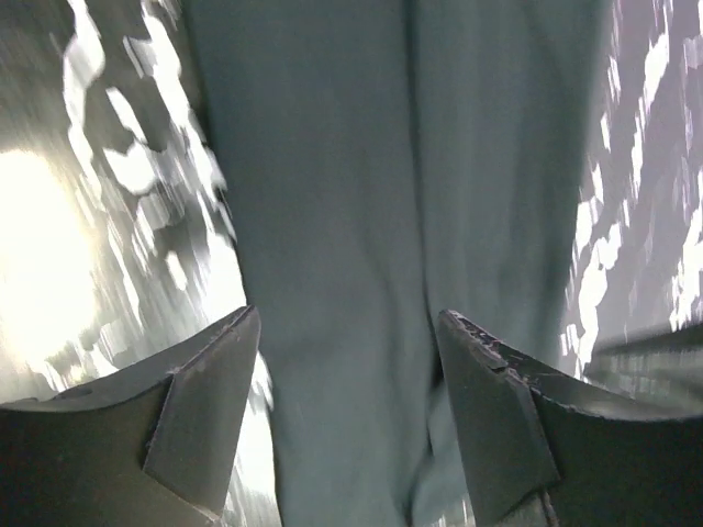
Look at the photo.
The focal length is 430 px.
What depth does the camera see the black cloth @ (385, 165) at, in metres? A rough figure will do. approx. 0.22 metres
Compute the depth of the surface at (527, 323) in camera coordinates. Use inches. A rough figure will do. approx. 12 inches
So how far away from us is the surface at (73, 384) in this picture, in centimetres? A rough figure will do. approx. 19 centimetres
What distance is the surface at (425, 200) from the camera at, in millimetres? approx. 240 millimetres
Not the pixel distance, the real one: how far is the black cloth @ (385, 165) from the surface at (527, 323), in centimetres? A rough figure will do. approx. 17 centimetres
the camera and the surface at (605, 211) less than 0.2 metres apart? no
